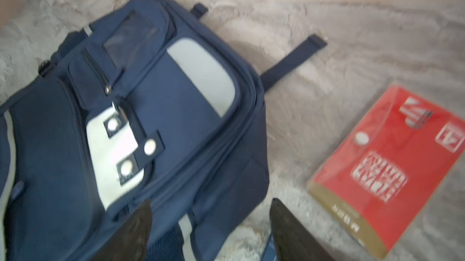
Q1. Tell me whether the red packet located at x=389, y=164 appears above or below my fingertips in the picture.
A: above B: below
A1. A

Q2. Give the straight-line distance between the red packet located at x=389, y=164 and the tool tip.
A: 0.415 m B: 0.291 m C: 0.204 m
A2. C

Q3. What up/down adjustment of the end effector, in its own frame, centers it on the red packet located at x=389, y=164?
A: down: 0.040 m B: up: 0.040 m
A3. A

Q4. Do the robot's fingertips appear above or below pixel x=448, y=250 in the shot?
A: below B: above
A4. B

